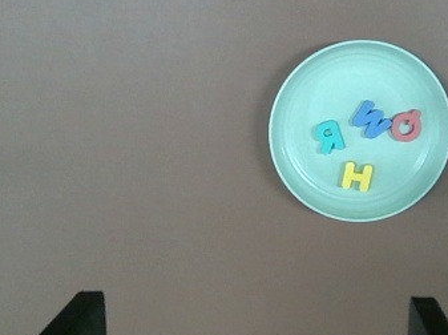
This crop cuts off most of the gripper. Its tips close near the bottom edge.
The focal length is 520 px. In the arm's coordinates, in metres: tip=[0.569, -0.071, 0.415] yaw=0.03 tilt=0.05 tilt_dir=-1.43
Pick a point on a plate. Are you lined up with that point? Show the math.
Plate: pixel (335, 107)
Where the gripper would land: (280, 134)
Offset right in the picture ≈ 0.062 m
Offset up in the picture ≈ 0.028 m
Picture right, in the arm's axes = (cos(yaw), sin(yaw)) = (cos(0.03), sin(0.03)) = (1.000, 0.030)
Picture up, in the arm's axes = (-sin(yaw), cos(yaw)) = (-0.030, 1.000)
Move = offset right × picture right + offset up × picture up = 0.062 × (1.000, 0.030) + 0.028 × (-0.030, 1.000) = (0.061, 0.030) m
Target = tip + move = (0.569, -0.071) + (0.061, 0.030) = (0.630, -0.041) m
Length of the move = √(0.061² + 0.030²) = 0.068 m
Lined up (within 0.02 m)? 0.068 ≥ 0.02, so no
